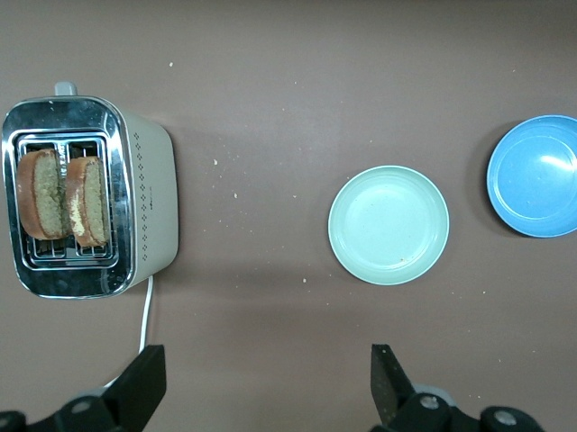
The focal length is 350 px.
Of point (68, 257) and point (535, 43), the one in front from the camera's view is point (68, 257).
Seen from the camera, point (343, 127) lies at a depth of 58.1 cm.
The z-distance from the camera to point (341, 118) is 57.9 cm.
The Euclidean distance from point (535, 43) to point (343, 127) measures 33.8 cm.
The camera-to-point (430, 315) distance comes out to 60.6 cm.
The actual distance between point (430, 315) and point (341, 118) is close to 37.3 cm.
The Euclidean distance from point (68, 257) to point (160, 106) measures 28.9 cm.
